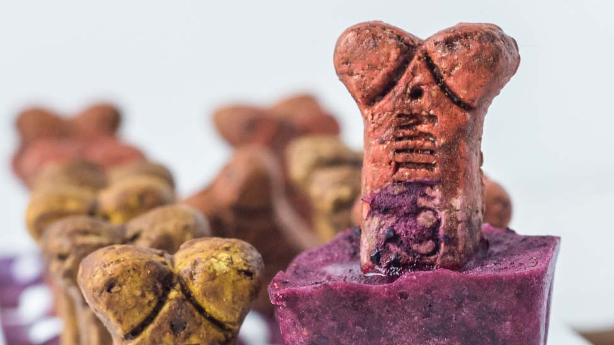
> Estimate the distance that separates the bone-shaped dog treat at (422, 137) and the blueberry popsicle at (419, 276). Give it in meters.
roughly 0.021 m
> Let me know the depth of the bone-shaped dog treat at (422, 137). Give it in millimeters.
roughly 245 mm
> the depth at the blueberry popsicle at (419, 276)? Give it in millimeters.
roughly 239 mm
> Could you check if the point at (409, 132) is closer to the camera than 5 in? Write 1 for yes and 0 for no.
0
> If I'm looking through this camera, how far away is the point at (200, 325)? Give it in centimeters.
roughly 25.2 cm
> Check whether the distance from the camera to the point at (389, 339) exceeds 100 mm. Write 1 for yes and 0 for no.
1
